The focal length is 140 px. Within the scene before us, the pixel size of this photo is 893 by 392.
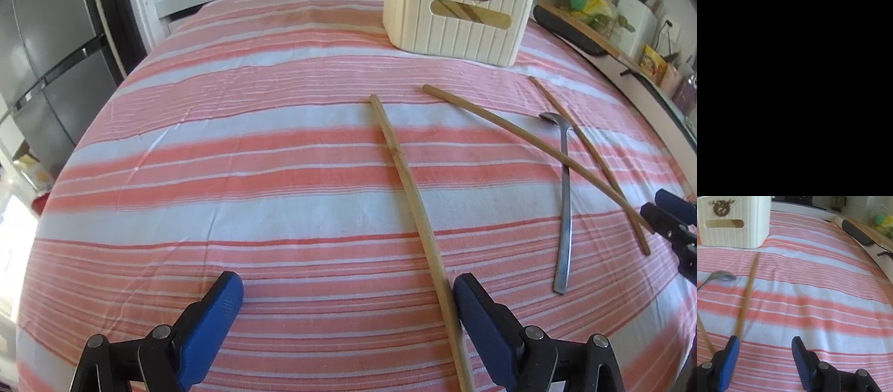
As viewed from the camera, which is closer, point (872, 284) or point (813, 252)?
point (872, 284)

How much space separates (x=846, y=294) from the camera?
227mm

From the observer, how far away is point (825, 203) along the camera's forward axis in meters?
1.064

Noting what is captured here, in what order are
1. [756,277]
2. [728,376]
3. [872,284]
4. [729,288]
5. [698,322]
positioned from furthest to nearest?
[872,284]
[756,277]
[729,288]
[698,322]
[728,376]

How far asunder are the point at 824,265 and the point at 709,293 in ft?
0.732

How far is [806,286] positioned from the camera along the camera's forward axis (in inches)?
8.60

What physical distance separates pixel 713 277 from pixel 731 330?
0.340ft

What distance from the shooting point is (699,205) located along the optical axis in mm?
194

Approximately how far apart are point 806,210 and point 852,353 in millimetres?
709

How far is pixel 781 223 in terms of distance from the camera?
452 millimetres

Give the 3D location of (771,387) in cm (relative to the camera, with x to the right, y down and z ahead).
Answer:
(-1.7, 8.6, 10.4)

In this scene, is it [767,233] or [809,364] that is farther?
[767,233]

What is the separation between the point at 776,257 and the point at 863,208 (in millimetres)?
850

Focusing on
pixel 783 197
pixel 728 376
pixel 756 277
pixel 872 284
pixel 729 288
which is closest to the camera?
pixel 728 376

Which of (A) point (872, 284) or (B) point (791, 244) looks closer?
(A) point (872, 284)

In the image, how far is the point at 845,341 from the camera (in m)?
0.160

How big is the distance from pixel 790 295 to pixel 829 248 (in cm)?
22.7

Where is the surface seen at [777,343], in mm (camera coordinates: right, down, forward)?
(-18, 53, 141)

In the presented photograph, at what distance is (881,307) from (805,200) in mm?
863

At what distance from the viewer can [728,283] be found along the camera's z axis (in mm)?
188

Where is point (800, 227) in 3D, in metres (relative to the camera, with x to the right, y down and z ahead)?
(0.032, -0.241, 0.458)

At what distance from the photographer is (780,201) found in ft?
2.167

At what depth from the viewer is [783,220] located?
1.663ft
